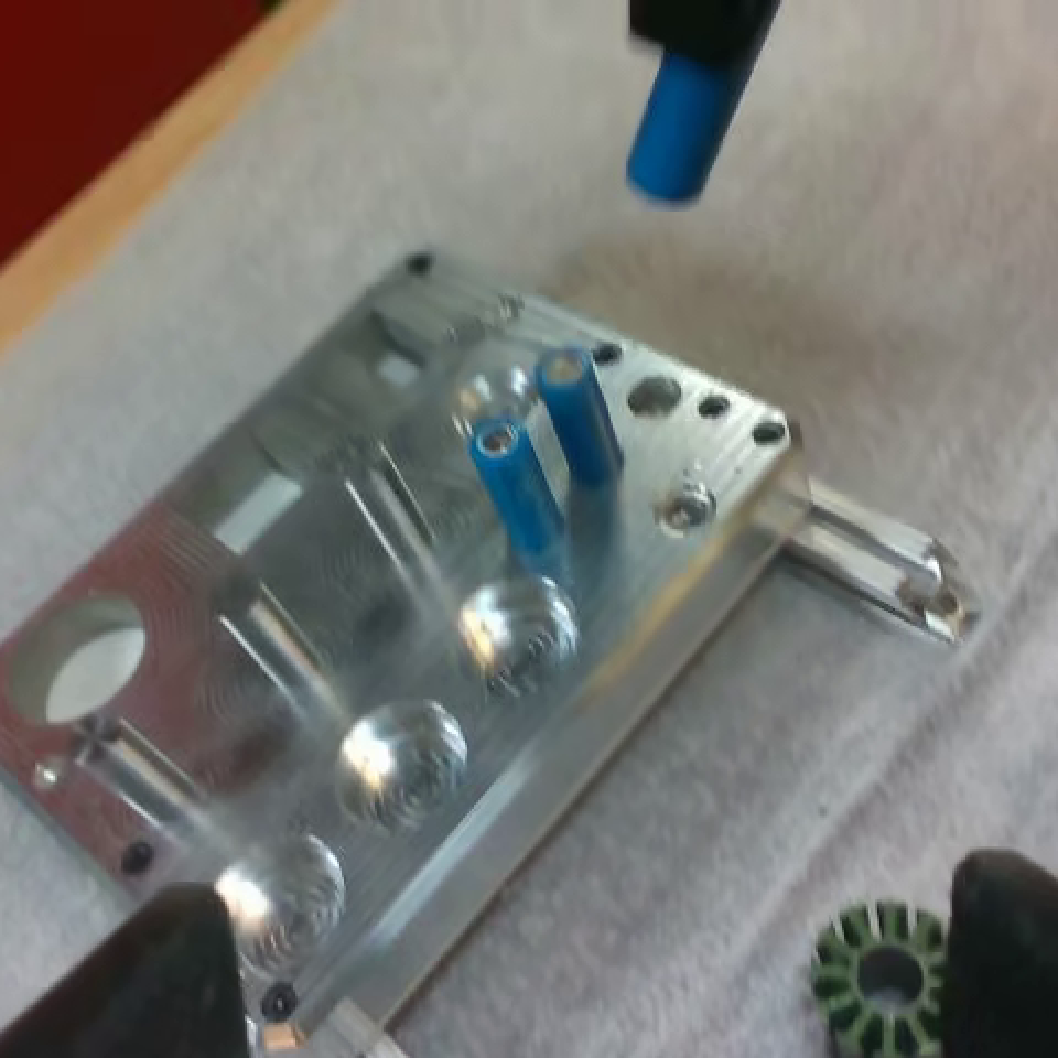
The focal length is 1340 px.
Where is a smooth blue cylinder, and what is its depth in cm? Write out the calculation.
Location: (567, 384)
Opposite edges: (554, 425), (606, 409)
Size in pixels = √((606 − 554)² + (425 − 409)²) = 54 px
Real size ≈ 1.7 cm
Distance from the camera = focal length × real size / size in pixels = 1340 × 1.7 / 54 = 42.2 cm
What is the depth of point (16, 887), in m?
0.47
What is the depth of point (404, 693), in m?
0.41
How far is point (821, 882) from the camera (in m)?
0.40
